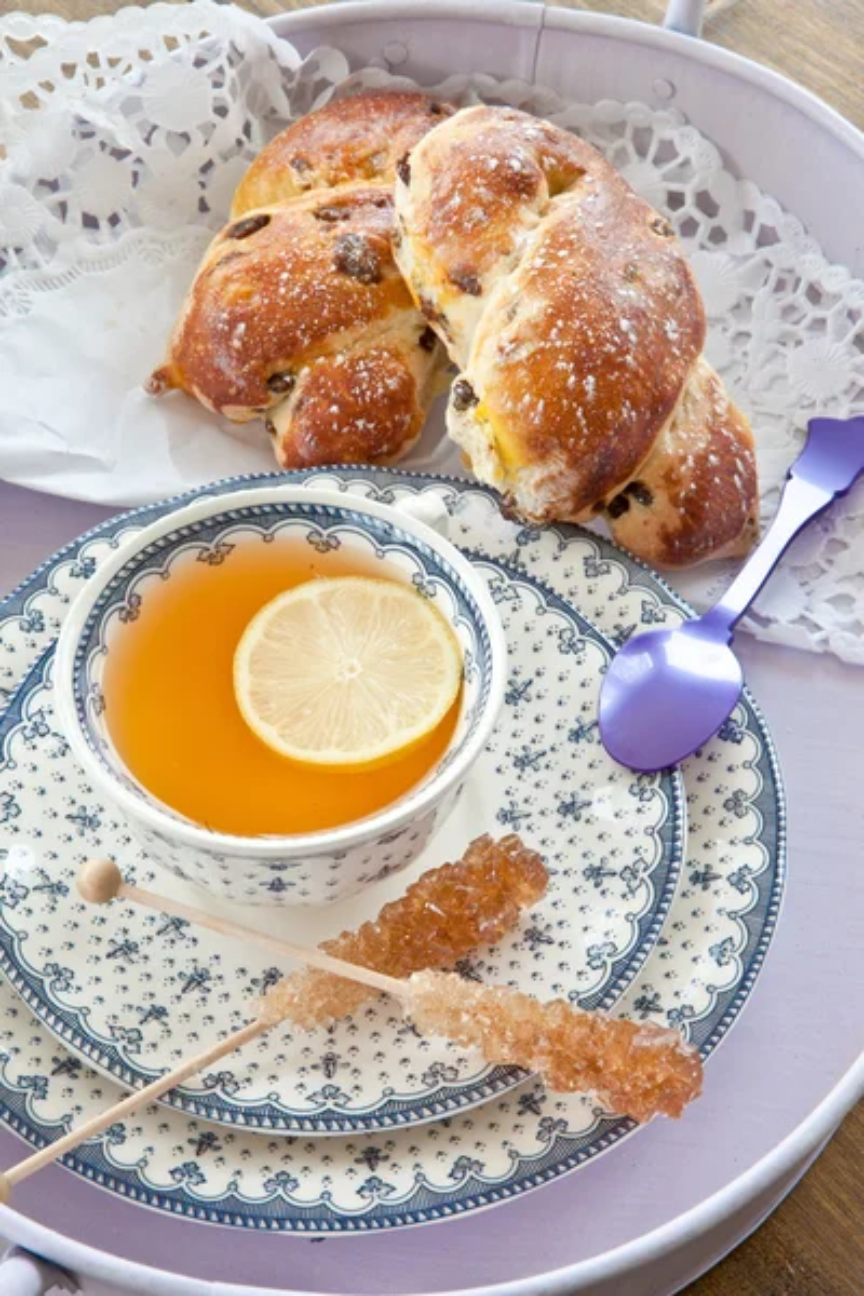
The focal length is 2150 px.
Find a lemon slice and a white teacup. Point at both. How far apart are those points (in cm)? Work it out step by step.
Lemon slice: pixel (346, 670), depth ≈ 49.3 cm
White teacup: pixel (318, 528), depth ≈ 49.8 cm
Gap across the image ≈ 3.4 cm
Depth gap = 49.8 - 49.3 = 0.5 cm
Distance = √(gap across the image² + depth gap²) = √(3.4² + 0.5²) = 3.4 cm
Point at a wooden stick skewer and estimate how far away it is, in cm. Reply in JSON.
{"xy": [113, 886], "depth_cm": 44.8}
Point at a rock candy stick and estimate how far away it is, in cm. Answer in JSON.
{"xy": [562, 1044], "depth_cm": 44.5}
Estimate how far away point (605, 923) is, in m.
0.471
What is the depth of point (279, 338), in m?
0.580
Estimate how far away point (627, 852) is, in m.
0.483
